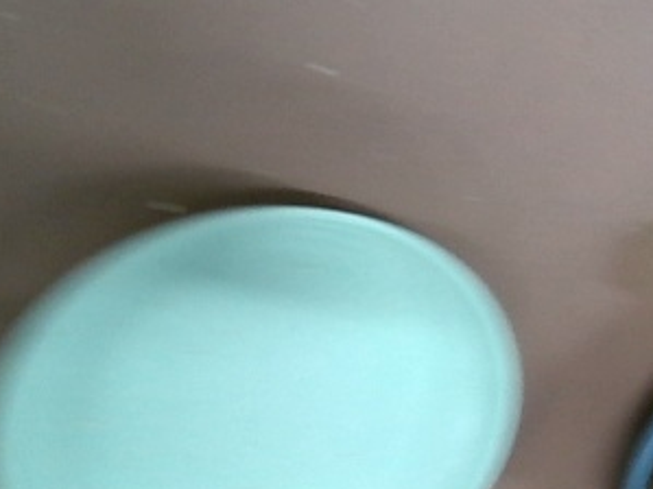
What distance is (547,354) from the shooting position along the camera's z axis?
37.6cm

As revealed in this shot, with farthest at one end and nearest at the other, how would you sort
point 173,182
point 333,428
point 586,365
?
point 586,365
point 333,428
point 173,182

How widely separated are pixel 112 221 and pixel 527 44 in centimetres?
16.3

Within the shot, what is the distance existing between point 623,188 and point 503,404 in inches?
4.17

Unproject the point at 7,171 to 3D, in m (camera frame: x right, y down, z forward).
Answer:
(-0.104, -0.024, 0.293)

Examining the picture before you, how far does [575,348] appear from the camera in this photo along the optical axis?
1.241 ft

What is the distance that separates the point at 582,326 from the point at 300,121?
164 mm

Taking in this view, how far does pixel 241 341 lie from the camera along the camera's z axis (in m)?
0.330

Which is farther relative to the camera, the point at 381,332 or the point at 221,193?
the point at 381,332

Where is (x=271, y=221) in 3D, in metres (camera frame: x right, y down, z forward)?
(-0.019, -0.008, 0.305)

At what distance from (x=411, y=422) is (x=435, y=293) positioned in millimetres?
66

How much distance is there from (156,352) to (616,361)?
21.2 cm

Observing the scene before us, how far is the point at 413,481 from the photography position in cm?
37.6

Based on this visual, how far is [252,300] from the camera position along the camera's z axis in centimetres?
32.3

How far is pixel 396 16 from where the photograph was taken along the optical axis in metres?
0.298

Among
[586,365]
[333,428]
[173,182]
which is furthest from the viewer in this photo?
[586,365]

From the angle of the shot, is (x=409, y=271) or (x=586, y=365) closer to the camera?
(x=409, y=271)

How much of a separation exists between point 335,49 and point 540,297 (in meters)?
0.143

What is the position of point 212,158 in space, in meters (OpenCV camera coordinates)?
(-0.039, -0.030, 0.305)

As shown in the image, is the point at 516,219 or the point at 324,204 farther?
the point at 516,219

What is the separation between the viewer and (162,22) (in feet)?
0.929

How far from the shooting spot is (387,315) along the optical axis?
338 millimetres

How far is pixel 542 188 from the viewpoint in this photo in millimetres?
339
